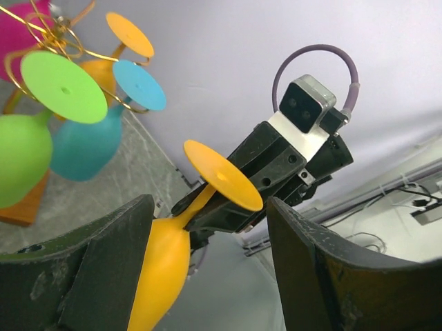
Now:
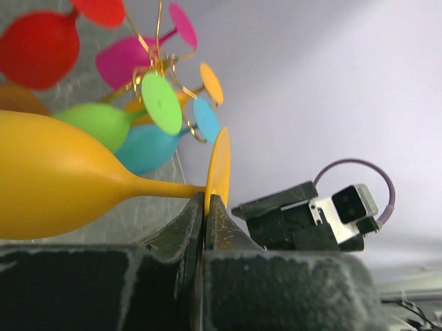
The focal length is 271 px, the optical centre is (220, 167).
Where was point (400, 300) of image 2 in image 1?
[403, 184]
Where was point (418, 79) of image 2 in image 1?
out of view
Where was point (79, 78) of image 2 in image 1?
out of view
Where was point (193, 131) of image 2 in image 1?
[127, 105]
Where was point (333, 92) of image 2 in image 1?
out of view
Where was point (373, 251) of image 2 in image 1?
[367, 148]
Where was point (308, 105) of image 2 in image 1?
[256, 19]
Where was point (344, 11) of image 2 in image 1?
out of view
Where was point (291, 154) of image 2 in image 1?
[257, 80]
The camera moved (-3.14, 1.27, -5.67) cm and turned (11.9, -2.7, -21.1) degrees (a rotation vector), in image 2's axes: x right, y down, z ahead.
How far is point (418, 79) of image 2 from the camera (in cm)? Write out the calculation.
In image 1: out of view, so can't triangulate
Depth by eye ≈ 72.2 cm
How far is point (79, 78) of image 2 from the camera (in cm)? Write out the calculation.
In image 1: out of view, so can't triangulate
Depth by eye ≈ 65.5 cm
